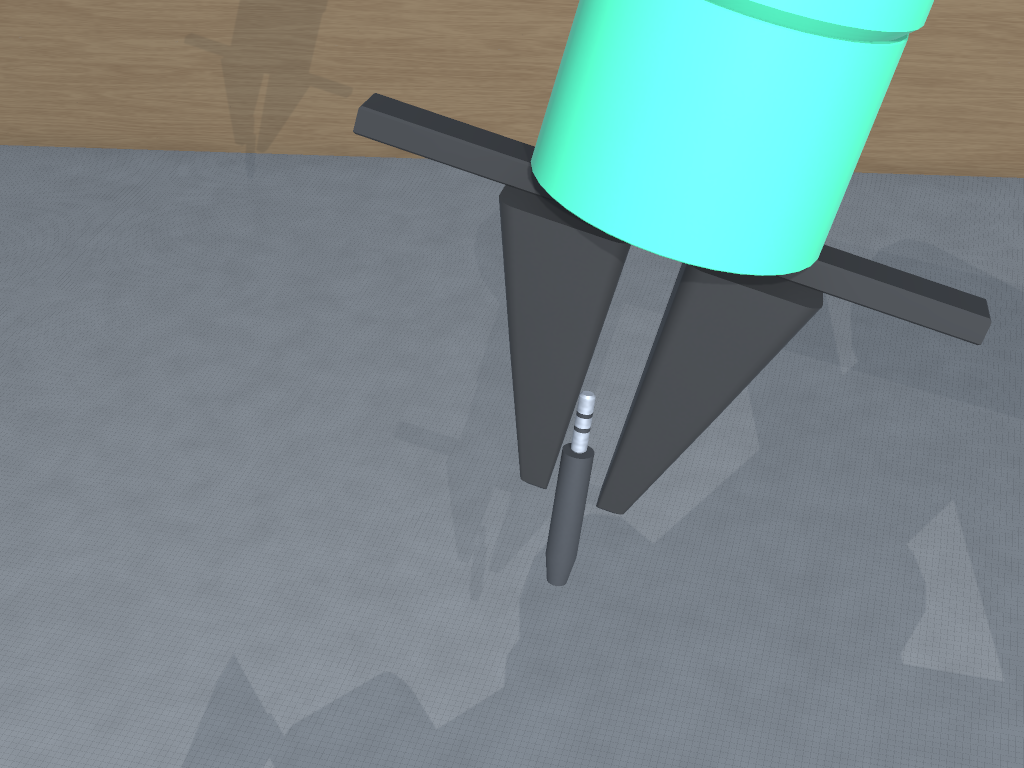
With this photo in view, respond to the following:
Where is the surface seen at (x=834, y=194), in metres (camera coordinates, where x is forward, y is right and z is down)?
(0.288, 0.060, -0.035)

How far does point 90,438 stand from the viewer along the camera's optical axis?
2.422 m

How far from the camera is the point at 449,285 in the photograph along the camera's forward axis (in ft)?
9.121

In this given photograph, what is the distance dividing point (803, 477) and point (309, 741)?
0.847 meters

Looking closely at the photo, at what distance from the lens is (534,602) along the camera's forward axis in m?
2.098

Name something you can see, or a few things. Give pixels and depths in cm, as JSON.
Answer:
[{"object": "plug", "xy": [570, 496], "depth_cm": 33.7}]

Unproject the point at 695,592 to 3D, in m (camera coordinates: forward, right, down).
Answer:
(2.108, 0.249, 0.283)

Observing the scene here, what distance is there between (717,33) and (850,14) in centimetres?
2.2

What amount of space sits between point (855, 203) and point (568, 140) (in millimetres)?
2811

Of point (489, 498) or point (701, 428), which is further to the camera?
point (489, 498)

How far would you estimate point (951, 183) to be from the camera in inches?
120.60

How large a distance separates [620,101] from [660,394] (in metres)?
0.066

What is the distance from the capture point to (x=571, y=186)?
11.28 inches

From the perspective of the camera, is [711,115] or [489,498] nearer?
[711,115]

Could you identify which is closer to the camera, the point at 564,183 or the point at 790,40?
the point at 790,40

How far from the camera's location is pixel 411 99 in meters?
3.123

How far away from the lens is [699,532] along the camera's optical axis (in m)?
2.210

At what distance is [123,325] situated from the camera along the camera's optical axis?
269.1cm
